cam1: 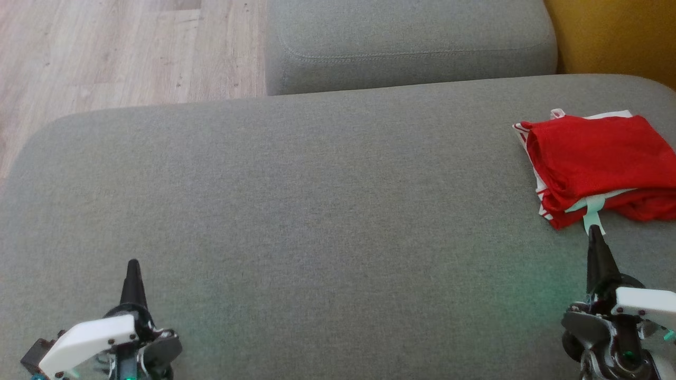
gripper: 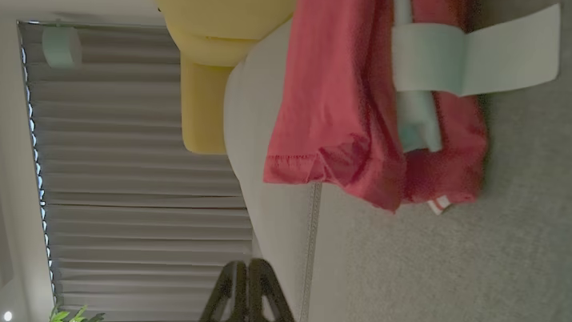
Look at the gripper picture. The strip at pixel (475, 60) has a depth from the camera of 17 cm.
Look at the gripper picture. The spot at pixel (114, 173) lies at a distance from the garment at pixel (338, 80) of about 375 cm.
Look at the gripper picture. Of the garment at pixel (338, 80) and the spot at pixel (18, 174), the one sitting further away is the spot at pixel (18, 174).
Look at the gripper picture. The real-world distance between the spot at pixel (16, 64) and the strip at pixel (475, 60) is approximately 396 cm.
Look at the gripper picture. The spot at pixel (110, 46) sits 343 cm from the camera.
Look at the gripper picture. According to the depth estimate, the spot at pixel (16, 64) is 327 cm from the camera.
